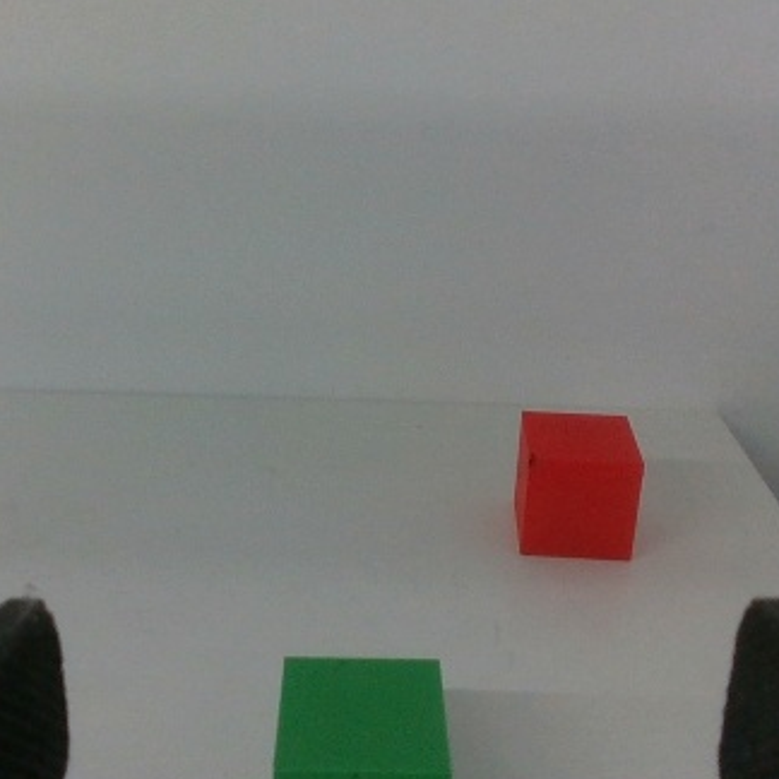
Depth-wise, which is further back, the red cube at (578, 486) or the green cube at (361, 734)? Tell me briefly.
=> My answer is the red cube.
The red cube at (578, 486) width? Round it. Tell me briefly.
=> Looks like 5 centimeters.
